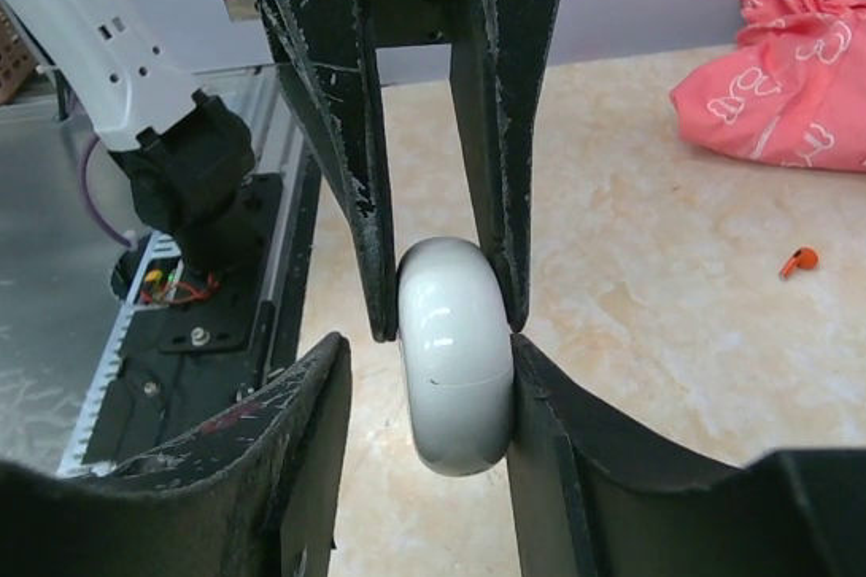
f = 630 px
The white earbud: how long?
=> It's 4.5 cm long.
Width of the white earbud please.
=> Looks like 1.9 cm.
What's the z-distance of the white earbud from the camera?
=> That's 11.0 cm.
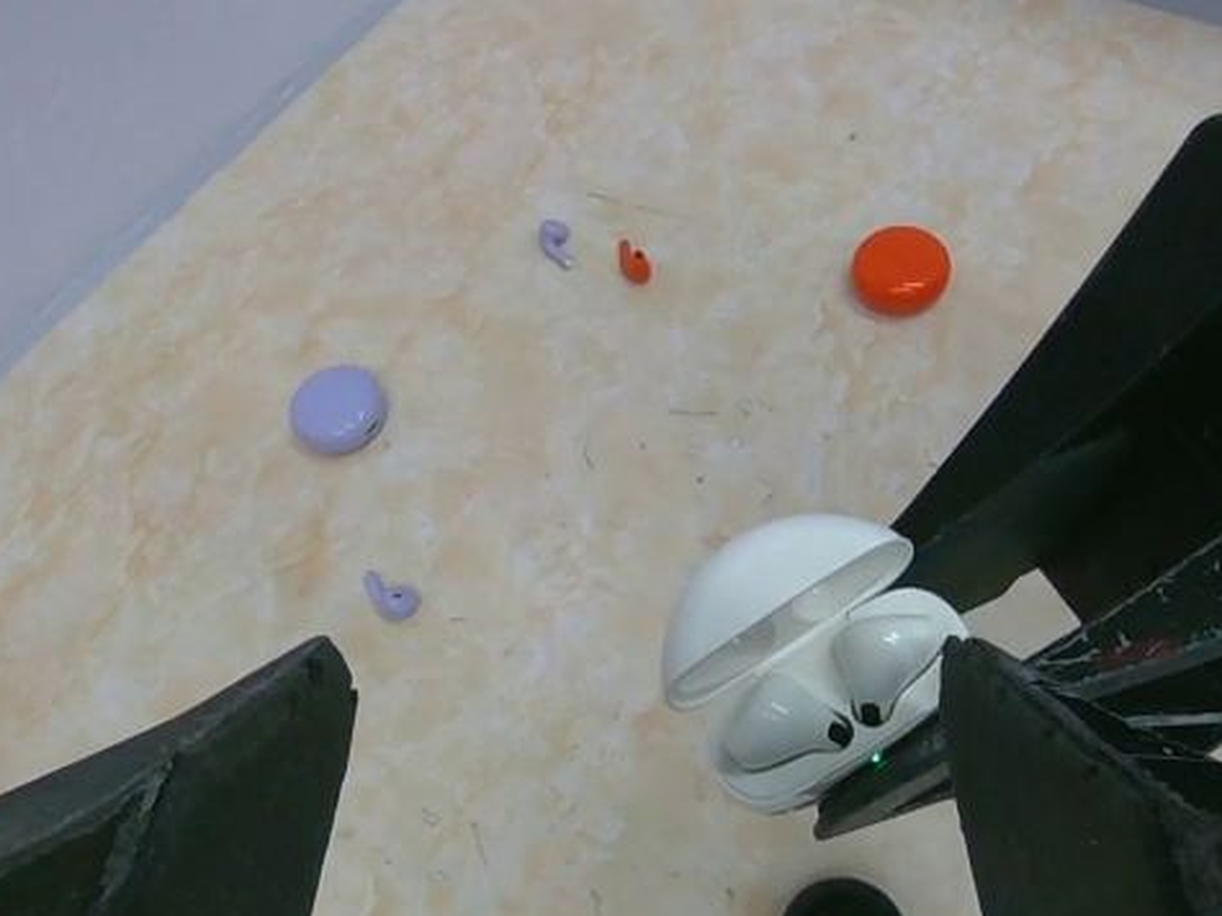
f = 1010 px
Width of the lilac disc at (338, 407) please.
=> Looks like 4.9 cm.
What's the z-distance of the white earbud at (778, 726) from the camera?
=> That's 15.9 cm.
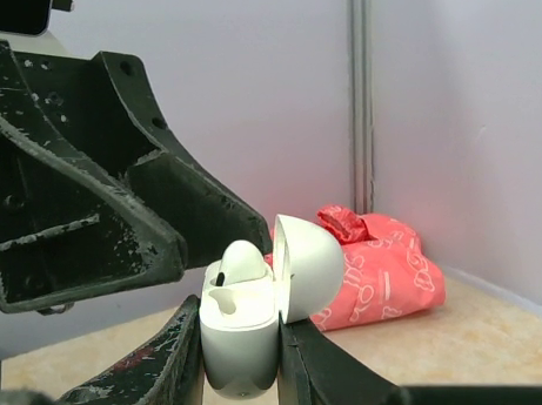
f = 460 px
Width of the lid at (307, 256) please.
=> Looks like 1.9 cm.
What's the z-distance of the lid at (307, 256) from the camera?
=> That's 11.4 cm.
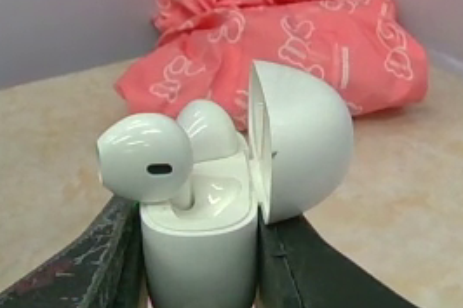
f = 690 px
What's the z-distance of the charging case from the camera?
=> That's 10.9 cm.
